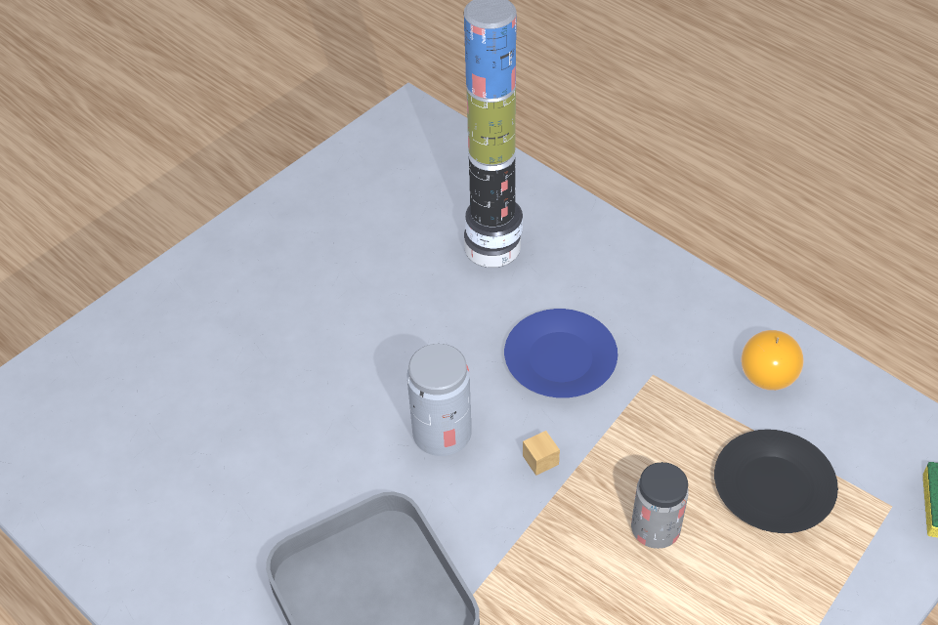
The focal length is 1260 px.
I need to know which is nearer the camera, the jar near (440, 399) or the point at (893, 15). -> The jar near (440, 399).
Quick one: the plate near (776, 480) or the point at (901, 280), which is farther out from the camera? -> The point at (901, 280).
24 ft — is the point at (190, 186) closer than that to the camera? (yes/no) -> Yes.
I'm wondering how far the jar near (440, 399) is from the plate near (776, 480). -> 1.5 ft.
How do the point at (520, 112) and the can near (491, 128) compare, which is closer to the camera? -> The can near (491, 128).
